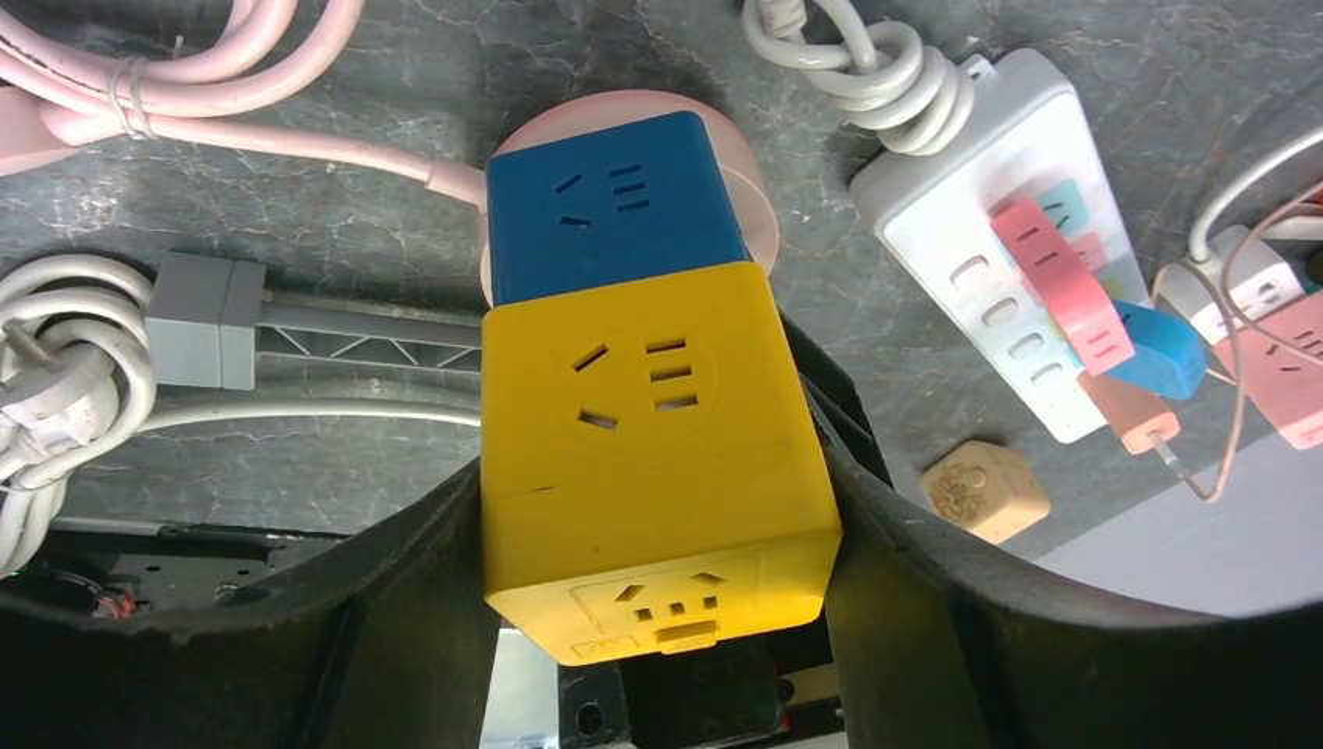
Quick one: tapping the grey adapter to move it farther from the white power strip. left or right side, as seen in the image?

right

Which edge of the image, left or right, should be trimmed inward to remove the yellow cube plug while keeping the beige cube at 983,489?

left

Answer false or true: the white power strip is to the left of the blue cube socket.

false

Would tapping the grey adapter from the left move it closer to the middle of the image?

yes

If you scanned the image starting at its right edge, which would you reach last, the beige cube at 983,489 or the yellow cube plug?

the yellow cube plug

